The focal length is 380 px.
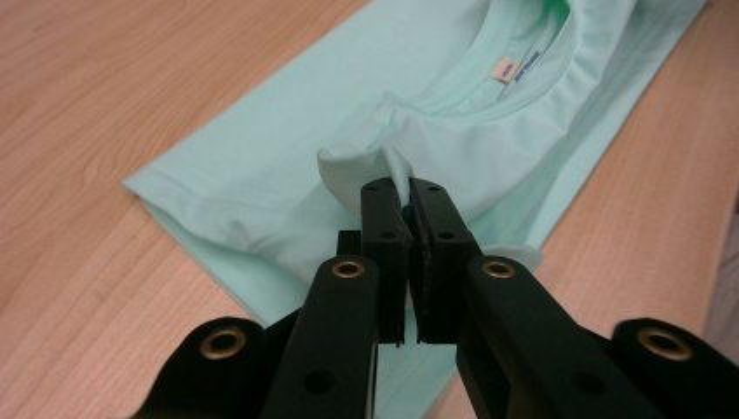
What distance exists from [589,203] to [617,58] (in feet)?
0.374

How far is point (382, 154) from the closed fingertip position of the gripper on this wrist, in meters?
0.028

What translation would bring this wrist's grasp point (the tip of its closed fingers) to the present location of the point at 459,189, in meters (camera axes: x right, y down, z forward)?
(0.029, -0.011, 0.055)

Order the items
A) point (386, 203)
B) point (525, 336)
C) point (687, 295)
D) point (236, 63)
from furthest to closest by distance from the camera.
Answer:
point (236, 63) → point (687, 295) → point (386, 203) → point (525, 336)

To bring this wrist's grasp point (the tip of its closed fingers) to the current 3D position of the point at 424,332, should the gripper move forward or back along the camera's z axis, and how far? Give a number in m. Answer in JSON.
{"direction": "back", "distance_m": 0.027}

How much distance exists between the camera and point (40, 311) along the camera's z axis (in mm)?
161

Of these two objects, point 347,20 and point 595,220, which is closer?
point 595,220

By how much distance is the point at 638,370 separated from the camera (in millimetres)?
56

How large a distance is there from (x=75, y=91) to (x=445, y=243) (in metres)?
0.256

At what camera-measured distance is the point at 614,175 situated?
191 millimetres

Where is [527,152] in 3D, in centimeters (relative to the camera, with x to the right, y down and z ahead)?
(7.6, -2.8, 18.3)

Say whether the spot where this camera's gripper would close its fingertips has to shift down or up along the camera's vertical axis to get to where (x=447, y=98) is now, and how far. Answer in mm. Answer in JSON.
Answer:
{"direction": "up", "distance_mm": 65}

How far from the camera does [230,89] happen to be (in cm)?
22.5

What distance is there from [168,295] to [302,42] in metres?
0.174

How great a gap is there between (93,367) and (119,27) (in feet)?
0.744

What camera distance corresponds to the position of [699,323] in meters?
0.154

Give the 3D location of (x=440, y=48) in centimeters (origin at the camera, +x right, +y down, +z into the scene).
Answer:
(4.5, -10.3, 24.1)

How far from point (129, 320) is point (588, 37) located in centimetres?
26.9

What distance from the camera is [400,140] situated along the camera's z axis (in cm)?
17.3

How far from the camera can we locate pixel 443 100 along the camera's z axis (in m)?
0.215

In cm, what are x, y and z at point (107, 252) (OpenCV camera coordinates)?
(-12.2, 2.0, 17.4)

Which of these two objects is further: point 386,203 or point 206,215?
point 206,215

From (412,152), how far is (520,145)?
5.6 cm

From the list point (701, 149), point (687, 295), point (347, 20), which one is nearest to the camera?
point (687, 295)

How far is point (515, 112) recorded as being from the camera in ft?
0.626

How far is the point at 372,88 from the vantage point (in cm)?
22.4

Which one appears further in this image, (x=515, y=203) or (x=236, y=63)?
(x=236, y=63)
